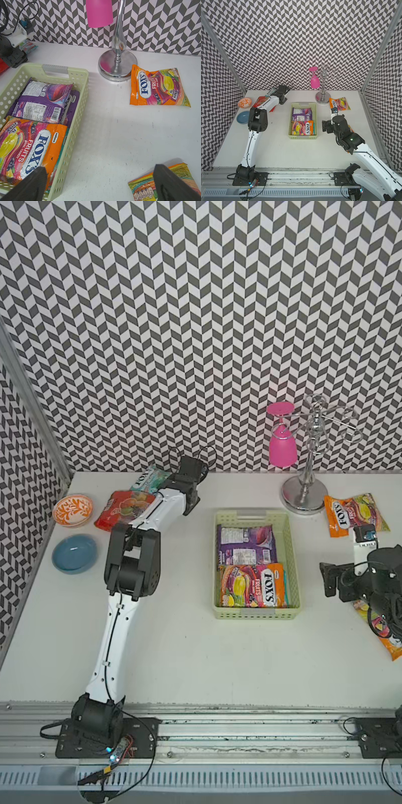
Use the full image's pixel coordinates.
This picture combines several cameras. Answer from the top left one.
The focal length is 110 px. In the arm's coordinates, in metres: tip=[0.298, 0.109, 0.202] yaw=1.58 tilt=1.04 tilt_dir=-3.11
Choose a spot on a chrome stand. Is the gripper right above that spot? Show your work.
Chrome stand: at (117, 66)
Where the gripper would land: (98, 178)
Offset right in the picture ≈ 0.078 m
Offset up in the picture ≈ 0.329 m
Picture right, in the arm's axes = (cos(yaw), sin(yaw)) = (cos(1.58), sin(1.58)) = (-0.009, 1.000)
Picture up, in the arm's axes = (-sin(yaw), cos(yaw)) = (-1.000, -0.009)
Move = offset right × picture right + offset up × picture up = 0.078 × (-0.009, 1.000) + 0.329 × (-1.000, -0.009) = (-0.330, 0.075) m
Target = tip + move = (0.298, 0.109) + (-0.330, 0.075) = (-0.032, 0.184) m
Distance to move = √((-0.330)² + 0.075²) = 0.338 m
Lined up (within 0.02 m)? 0.338 ≥ 0.02, so no
